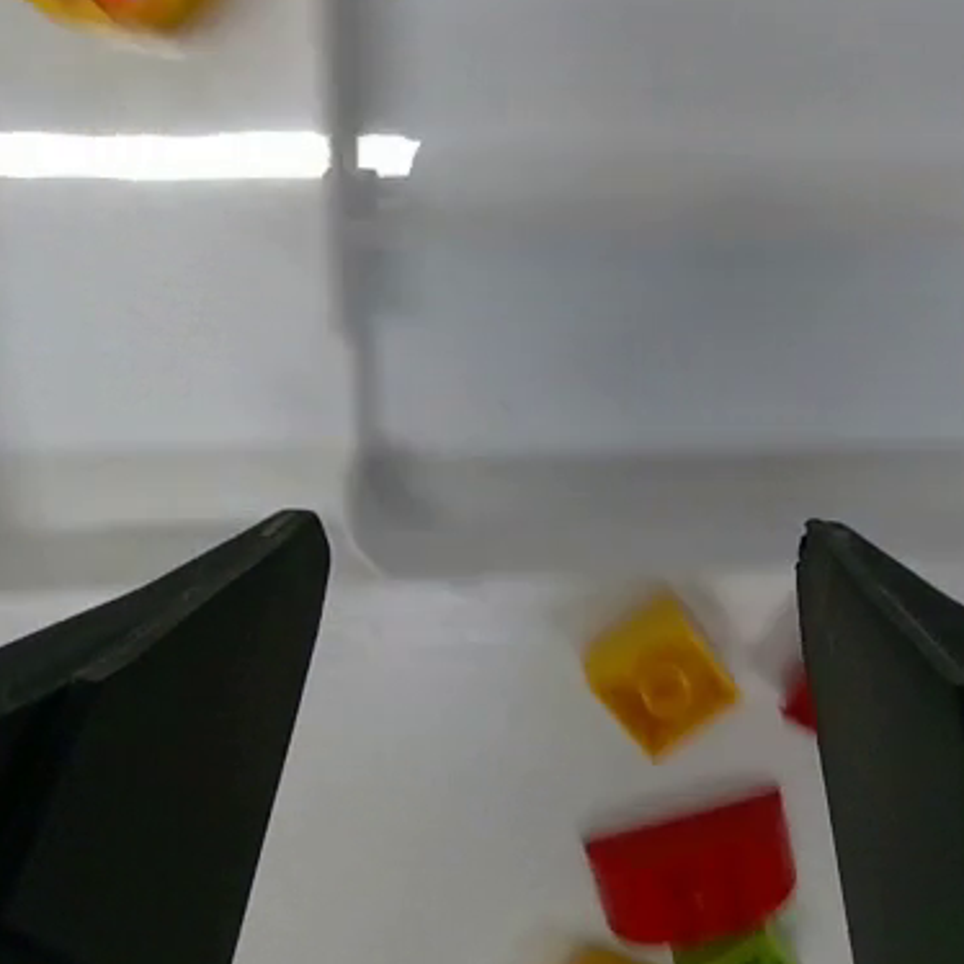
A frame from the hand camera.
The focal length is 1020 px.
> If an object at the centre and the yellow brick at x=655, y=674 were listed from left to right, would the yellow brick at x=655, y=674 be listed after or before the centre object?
After.
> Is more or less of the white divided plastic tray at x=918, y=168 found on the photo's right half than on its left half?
More.
